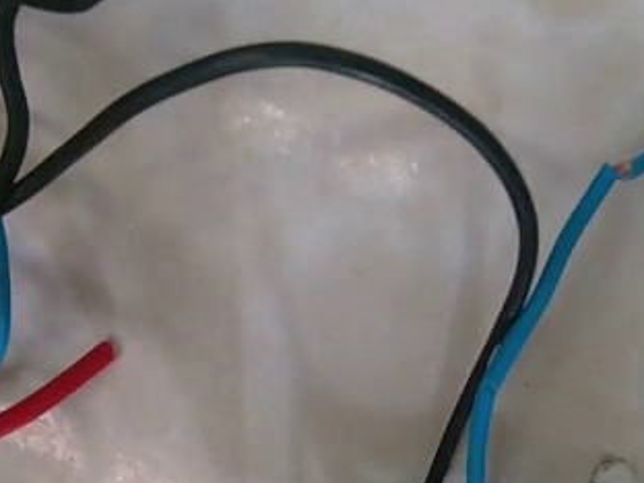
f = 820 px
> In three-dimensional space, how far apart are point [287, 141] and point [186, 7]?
1.9 cm
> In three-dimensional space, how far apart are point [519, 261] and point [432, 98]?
2.0 cm
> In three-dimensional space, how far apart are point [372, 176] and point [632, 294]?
3.1 cm
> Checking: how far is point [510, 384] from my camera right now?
8.8 cm
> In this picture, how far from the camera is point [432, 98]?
8.9 cm
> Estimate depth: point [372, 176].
9.1 cm
